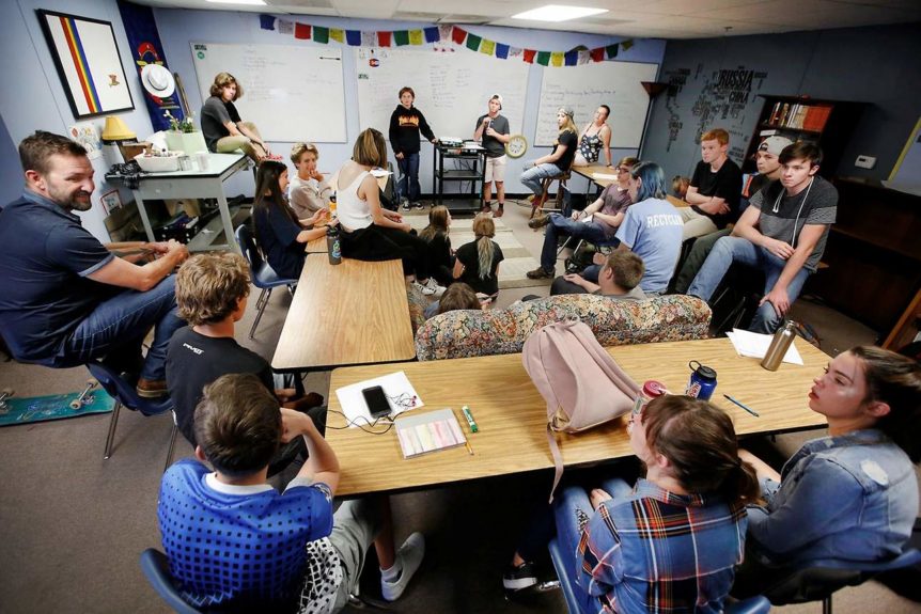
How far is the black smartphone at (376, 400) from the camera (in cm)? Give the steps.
Edge pixels: (371, 386), (383, 417)
Real size across the line of sight ≈ 12.5 cm
Apparent size = √((383 − 371)² + (417 − 386)²) = 33 px
Focal length ≈ 410 px
Depth = focal length × real size / apparent size = 410 × 12.5 / 33 = 155.3 cm
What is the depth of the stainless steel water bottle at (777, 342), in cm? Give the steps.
Edge pixels: (792, 320), (766, 369)
Real size across the line of sight ≈ 25.2 cm
Apparent size = √((792 − 766)² + (369 − 320)²) = 55 px
Depth = focal length × real size / apparent size = 410 × 25.2 / 55 = 187.9 cm
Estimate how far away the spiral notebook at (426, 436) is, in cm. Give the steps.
Edge pixels: (397, 439), (460, 425)
Real size across the line of sight ≈ 22.5 cm
Apparent size = √((460 − 397)² + (439 − 425)²) = 65 px
Depth = focal length × real size / apparent size = 410 × 22.5 / 65 = 141.9 cm
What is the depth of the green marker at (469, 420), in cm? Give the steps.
Edge pixels: (464, 405), (476, 432)
Real size across the line of sight ≈ 10.9 cm
Apparent size = √((476 − 464)² + (432 − 405)²) = 30 px
Depth = focal length × real size / apparent size = 410 × 10.9 / 30 = 149.0 cm
